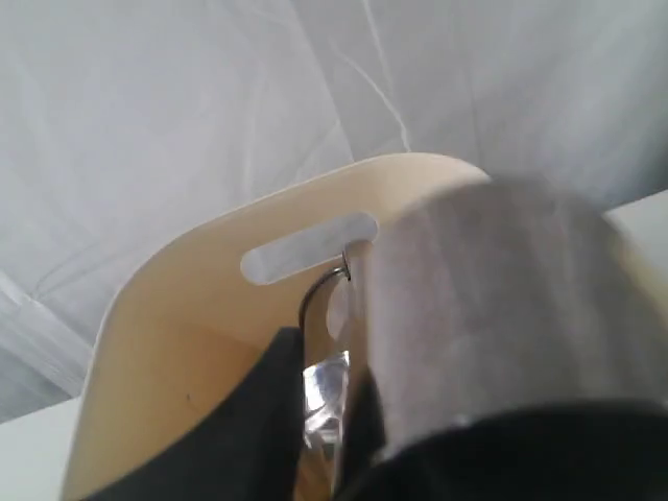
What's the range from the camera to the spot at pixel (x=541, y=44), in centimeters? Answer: approximately 35.7 cm
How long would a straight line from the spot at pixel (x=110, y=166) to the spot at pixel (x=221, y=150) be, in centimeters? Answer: approximately 7.6 cm
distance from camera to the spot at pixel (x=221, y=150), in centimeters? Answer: approximately 36.4 cm
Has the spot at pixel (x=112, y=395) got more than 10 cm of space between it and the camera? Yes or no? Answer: yes
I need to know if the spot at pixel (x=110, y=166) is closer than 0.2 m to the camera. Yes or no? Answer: no
